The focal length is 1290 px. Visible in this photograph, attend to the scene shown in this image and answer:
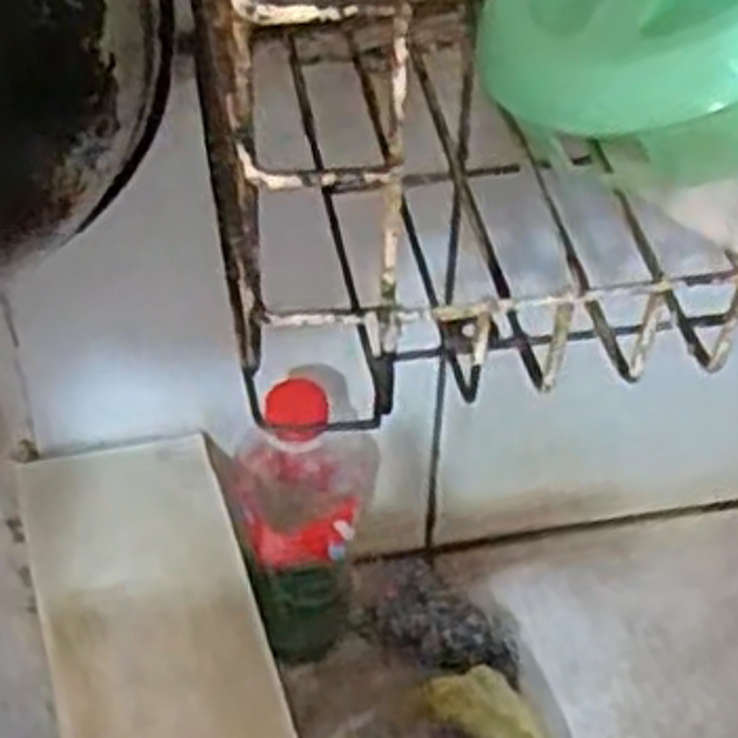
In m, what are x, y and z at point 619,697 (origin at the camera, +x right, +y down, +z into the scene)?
(0.140, 0.185, 0.765)

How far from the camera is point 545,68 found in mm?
438

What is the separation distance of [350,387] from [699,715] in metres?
0.29

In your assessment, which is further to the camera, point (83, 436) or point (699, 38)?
point (83, 436)

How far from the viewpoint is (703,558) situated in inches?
32.46

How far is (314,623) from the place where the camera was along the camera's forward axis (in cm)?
77.0

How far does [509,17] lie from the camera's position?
1.547 ft

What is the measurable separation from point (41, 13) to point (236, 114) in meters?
0.07

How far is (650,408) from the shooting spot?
0.77 metres

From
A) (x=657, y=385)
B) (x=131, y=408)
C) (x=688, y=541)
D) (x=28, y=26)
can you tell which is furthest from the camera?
(x=688, y=541)

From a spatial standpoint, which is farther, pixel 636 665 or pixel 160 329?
pixel 636 665

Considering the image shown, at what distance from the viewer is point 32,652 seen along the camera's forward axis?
0.85m

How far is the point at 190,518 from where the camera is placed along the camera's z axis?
0.66 meters

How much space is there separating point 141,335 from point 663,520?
0.38 meters

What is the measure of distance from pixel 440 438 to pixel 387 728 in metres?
0.16

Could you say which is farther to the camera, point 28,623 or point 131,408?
point 28,623

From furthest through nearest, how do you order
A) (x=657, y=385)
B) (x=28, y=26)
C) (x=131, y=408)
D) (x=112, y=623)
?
(x=657, y=385) > (x=131, y=408) > (x=112, y=623) > (x=28, y=26)

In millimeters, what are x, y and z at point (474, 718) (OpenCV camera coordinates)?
(53, 180, 691)

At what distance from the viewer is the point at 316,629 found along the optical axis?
76.9cm

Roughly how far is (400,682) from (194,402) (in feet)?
0.65

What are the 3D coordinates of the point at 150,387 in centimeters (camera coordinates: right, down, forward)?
(-11.5, 1.0, 66.9)

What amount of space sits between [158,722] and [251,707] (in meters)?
0.04

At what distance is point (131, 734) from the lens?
599mm
